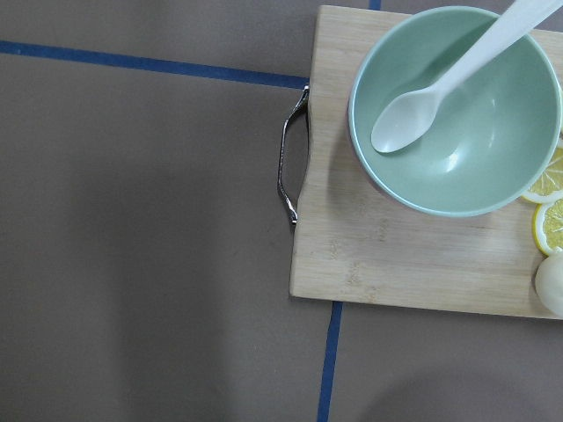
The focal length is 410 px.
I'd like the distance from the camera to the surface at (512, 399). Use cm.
Maybe 36.4 centimetres.
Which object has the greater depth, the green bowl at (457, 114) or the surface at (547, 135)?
It would be the green bowl at (457, 114).
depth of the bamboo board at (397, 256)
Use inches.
About 13.4 inches.
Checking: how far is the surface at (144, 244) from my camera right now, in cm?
It's 35.0 centimetres away.
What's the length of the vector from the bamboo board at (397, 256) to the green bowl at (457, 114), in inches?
Close to 4.8 inches.
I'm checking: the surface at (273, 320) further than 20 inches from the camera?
Nope
